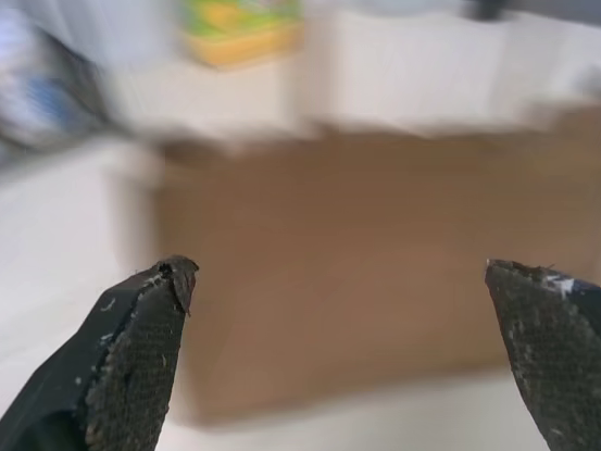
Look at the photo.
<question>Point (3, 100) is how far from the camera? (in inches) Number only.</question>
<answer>16.1</answer>
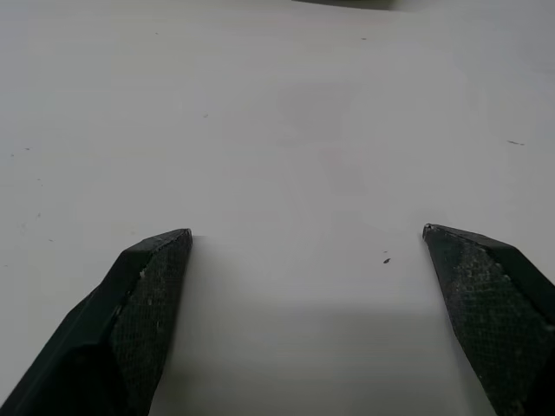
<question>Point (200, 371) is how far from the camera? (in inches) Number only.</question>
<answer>3.3</answer>
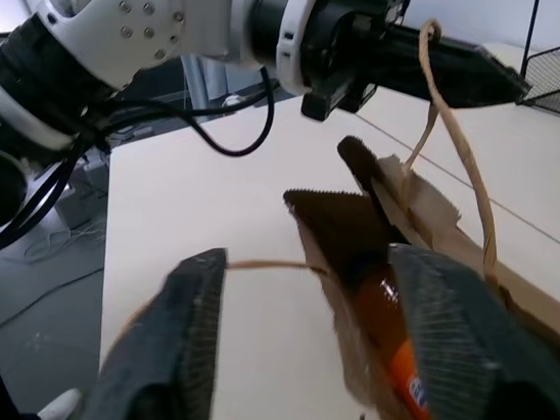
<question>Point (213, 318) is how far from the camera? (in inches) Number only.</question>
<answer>3.0</answer>
